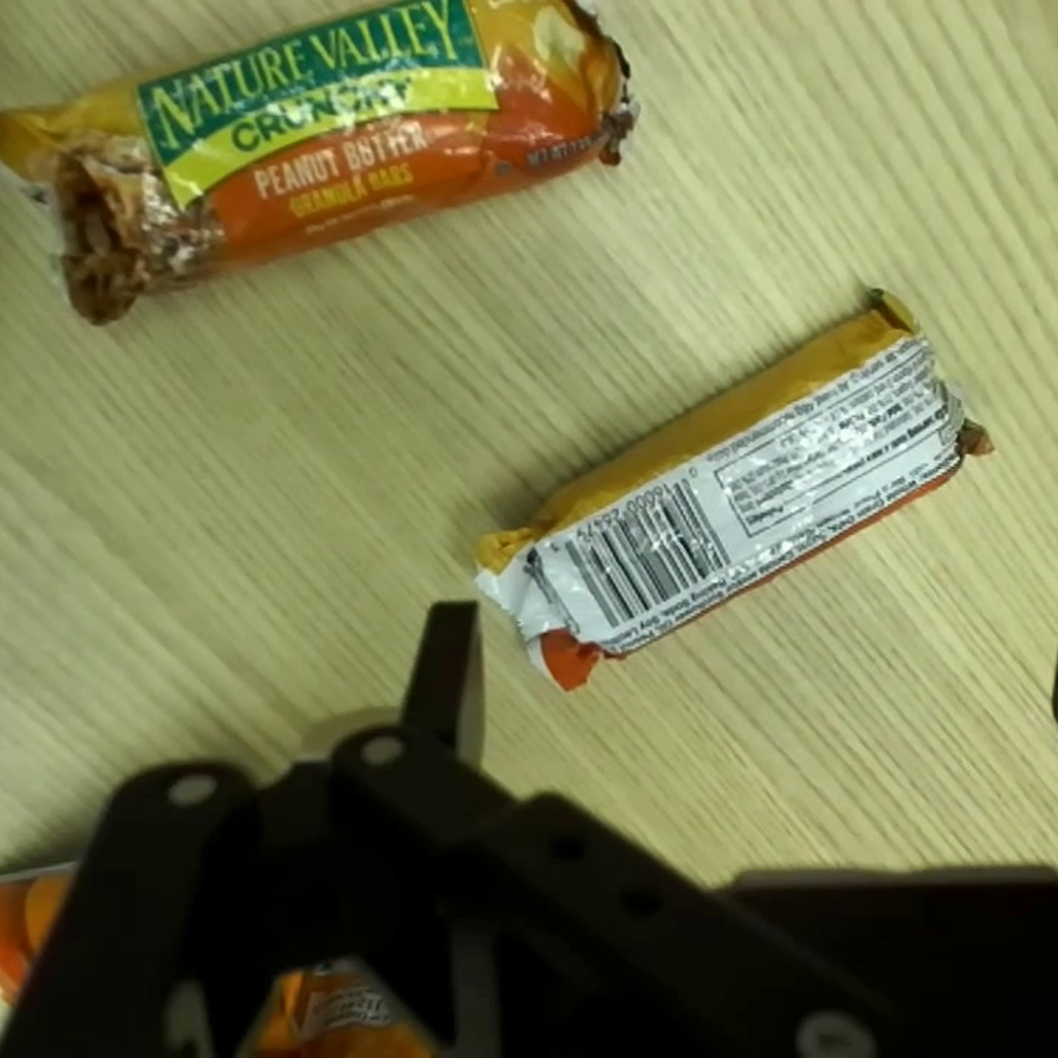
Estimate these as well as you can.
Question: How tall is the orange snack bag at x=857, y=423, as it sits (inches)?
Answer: It's 1.1 in tall.

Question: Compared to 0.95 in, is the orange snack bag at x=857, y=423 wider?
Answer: yes

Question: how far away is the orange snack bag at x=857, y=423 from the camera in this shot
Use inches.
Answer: 9.6 in from the camera.

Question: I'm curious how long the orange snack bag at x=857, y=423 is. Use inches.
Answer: Roughly 4.6 in.

